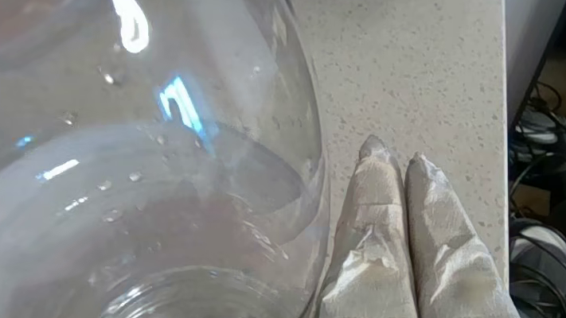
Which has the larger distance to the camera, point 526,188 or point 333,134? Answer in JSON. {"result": "point 526,188"}
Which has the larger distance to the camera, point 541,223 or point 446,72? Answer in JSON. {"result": "point 541,223"}
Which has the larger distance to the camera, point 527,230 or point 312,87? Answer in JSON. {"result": "point 527,230"}
